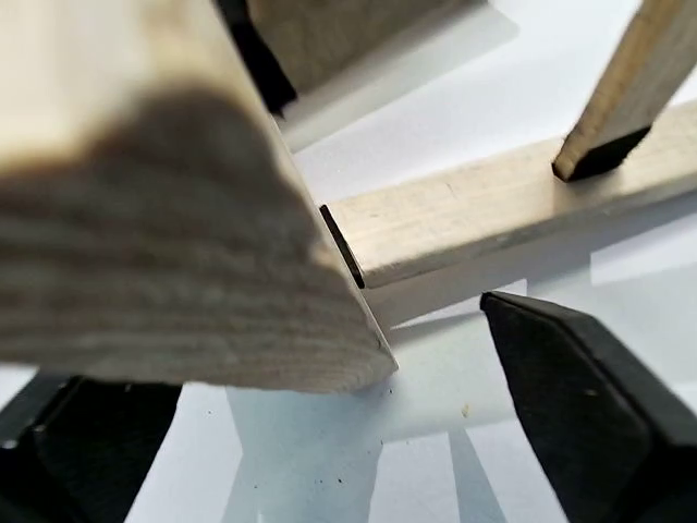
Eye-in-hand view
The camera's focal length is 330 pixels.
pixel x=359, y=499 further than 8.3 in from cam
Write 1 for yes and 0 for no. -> 0
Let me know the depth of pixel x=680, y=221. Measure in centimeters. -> Around 14.0 cm
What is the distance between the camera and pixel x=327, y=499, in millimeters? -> Around 124 mm
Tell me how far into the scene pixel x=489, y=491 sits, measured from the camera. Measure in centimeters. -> Around 11.7 cm
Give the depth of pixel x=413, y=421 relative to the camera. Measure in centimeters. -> Around 13.0 cm
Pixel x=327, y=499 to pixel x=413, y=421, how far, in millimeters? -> Around 43 mm
